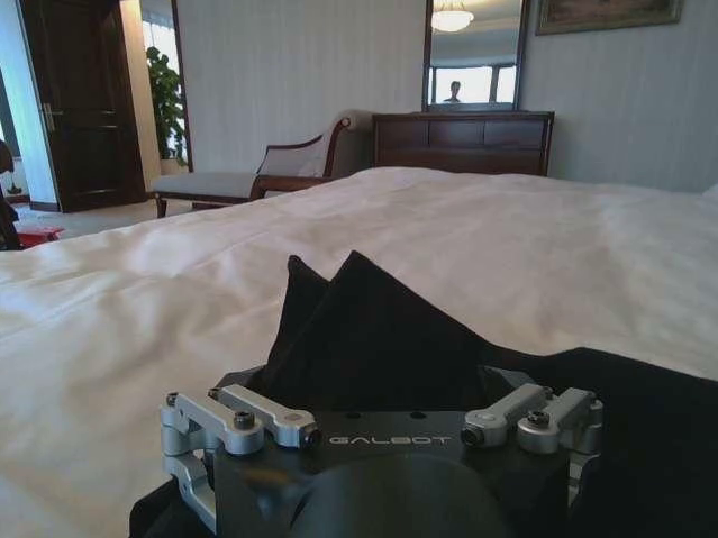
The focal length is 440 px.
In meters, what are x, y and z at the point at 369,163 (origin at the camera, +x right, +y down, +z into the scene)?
(0.079, -0.829, 3.465)

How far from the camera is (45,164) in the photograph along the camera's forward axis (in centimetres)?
389.5

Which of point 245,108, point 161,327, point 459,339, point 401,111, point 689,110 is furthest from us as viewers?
point 245,108

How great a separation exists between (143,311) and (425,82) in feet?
10.918

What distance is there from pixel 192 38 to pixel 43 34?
3.925 ft

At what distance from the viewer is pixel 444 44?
3.169 meters

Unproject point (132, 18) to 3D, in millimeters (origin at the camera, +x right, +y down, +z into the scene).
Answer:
(-2232, -2468, 4283)

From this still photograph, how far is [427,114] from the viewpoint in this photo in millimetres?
2908

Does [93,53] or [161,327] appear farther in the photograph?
[93,53]

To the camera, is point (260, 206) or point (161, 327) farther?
point (260, 206)

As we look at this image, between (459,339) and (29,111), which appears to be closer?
(459,339)

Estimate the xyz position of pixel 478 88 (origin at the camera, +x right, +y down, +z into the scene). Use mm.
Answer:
(856, -1301, 3170)

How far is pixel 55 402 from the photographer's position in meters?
0.221

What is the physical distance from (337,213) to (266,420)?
1.907 feet

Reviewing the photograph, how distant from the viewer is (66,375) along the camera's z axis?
0.244m

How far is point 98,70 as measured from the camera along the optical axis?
4.121m

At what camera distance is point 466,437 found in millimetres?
127

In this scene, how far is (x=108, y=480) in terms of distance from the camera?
0.595ft

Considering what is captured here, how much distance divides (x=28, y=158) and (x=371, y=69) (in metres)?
3.190

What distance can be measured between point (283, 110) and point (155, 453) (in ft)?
13.015

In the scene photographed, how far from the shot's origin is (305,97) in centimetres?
372.9

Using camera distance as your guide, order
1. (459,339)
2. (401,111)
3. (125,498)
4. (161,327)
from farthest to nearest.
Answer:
(401,111) → (161,327) → (459,339) → (125,498)

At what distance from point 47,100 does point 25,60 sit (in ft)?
1.057
